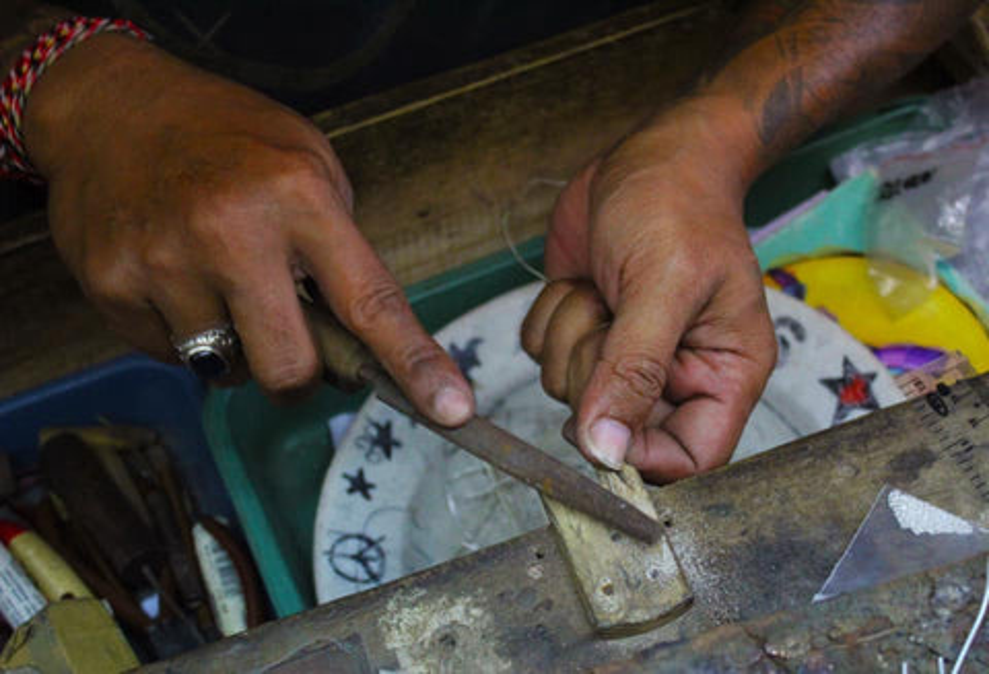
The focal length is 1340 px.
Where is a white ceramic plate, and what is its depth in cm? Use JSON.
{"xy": [479, 503], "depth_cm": 61.2}
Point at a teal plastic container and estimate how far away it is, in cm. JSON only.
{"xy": [297, 435], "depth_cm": 66.0}
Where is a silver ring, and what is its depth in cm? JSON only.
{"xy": [209, 351], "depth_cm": 48.5}
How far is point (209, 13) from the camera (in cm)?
65.0
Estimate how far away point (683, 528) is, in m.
0.40
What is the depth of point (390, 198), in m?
0.72
